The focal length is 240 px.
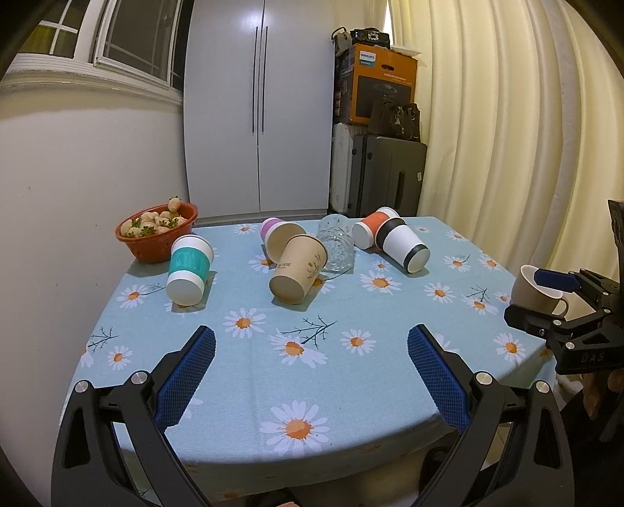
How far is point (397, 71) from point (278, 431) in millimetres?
1668

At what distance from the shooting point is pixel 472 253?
18.98 inches

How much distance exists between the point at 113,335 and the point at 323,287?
1.083ft

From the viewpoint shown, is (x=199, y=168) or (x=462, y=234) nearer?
(x=462, y=234)

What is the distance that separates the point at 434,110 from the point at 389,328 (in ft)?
4.216

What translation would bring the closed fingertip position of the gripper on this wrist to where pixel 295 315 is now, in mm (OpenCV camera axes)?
(-23, 37, 181)

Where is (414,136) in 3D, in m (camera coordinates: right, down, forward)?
(0.572, -0.705, 1.152)

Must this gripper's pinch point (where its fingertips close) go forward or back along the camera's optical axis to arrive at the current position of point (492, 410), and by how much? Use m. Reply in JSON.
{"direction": "back", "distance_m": 0.082}

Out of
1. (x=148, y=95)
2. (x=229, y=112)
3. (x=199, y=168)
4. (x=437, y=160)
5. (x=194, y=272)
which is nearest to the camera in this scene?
(x=194, y=272)

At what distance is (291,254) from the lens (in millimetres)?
335

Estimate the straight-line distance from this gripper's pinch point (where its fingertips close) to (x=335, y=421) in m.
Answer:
0.130

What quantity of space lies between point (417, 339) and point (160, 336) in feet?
0.978

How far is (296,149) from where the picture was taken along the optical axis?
1.506 m

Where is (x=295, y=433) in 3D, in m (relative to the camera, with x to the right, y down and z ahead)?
(-0.016, 0.154, 0.176)

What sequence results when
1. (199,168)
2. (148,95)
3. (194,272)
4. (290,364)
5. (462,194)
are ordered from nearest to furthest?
(290,364), (194,272), (148,95), (462,194), (199,168)

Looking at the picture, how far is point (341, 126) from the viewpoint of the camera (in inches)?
54.68

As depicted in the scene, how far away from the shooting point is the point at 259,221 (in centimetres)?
166.3

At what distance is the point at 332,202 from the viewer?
1.747 m

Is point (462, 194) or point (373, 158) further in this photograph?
point (373, 158)

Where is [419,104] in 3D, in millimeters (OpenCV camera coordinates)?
(643, -951, 1139)

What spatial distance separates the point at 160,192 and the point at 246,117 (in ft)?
2.364

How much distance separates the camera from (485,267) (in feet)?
1.416

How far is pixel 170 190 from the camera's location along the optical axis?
1.199 metres

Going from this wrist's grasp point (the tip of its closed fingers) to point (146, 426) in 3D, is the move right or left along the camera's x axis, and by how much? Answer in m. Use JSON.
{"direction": "left", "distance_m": 0.046}

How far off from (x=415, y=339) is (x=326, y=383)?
0.156 meters

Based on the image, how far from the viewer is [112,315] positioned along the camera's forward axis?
269 mm

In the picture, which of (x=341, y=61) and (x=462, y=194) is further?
(x=341, y=61)
